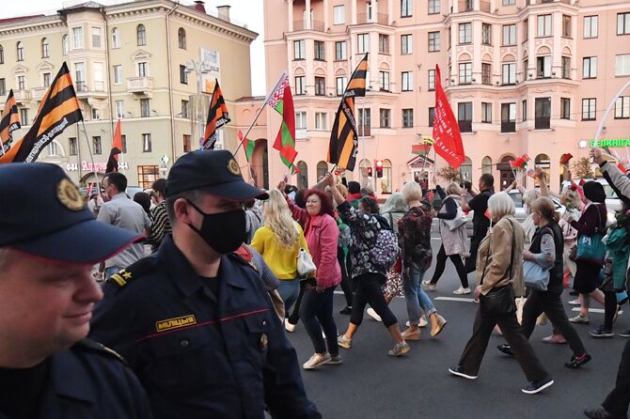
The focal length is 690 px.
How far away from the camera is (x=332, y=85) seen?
5886 cm

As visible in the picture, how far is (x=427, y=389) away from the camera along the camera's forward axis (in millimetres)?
6535

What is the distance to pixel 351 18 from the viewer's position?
57981 mm

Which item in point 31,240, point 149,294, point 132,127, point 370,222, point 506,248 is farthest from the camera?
point 132,127

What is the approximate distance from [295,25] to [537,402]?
5699 cm

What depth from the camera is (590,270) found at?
8713mm

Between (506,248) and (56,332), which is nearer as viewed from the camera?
(56,332)

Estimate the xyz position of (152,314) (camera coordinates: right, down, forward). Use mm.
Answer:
(-563, 373, 2512)

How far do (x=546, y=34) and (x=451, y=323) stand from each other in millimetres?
46746

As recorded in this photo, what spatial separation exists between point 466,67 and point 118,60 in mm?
30695

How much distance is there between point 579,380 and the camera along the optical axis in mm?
6554

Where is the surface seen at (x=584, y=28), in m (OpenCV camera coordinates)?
(20.32, -13.61, 51.03)

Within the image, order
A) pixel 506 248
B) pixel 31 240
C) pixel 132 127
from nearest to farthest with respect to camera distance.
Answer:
pixel 31 240 < pixel 506 248 < pixel 132 127

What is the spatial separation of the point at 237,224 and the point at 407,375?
4.82 metres

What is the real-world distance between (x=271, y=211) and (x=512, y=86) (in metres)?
49.7

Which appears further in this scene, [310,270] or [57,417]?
[310,270]

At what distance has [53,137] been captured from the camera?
37.1ft

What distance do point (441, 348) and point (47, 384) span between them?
6938mm

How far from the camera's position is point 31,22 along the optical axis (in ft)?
214

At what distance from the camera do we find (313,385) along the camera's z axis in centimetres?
687

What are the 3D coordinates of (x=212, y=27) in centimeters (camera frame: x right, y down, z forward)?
(-940, -1715, 6797)

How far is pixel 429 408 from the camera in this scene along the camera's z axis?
599 centimetres

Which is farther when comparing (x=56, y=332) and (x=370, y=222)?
(x=370, y=222)
